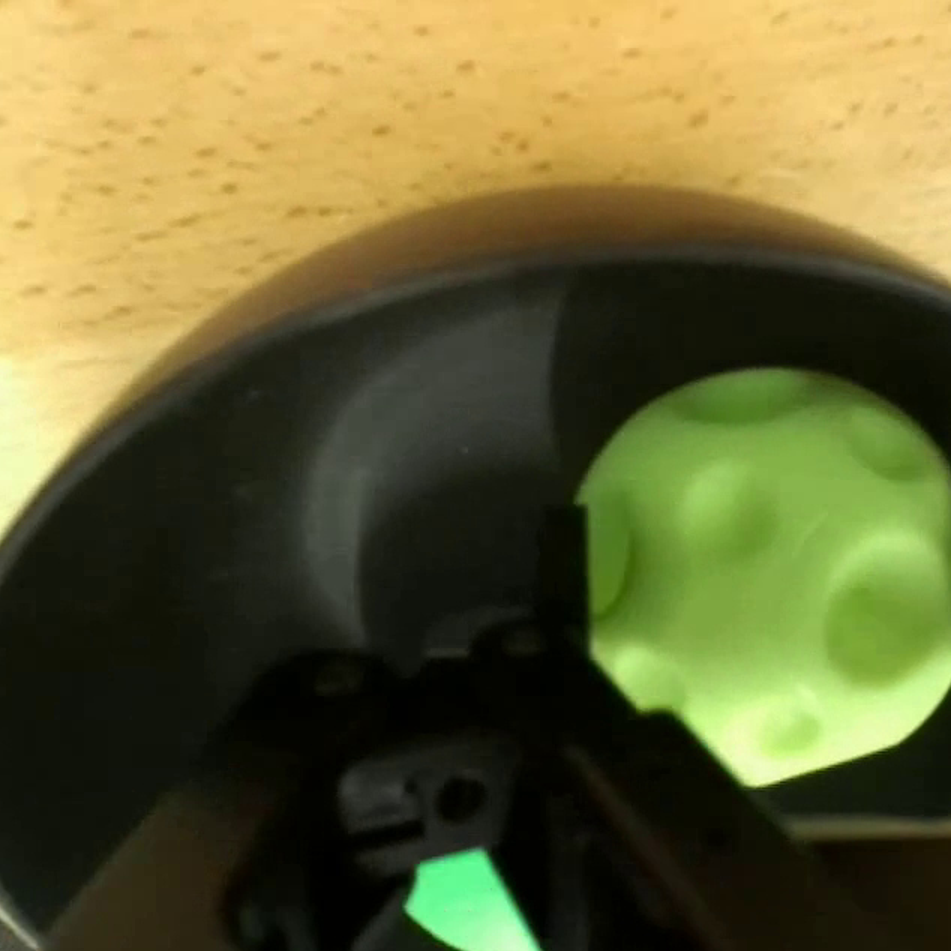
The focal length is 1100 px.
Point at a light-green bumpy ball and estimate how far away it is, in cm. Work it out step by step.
Pixel: (779, 572)
Opposite edges: (762, 368), (799, 776)
Apparent span = √((799 - 762)² + (776 - 368)²) = 410 px
Physical span ≈ 5.9 cm
Distance from the camera = focal length × physical span / apparent span = 1100 × 5.9 / 410 = 15.8 cm
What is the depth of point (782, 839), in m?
0.083
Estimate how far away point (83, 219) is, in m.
0.159
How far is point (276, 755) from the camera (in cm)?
10.3
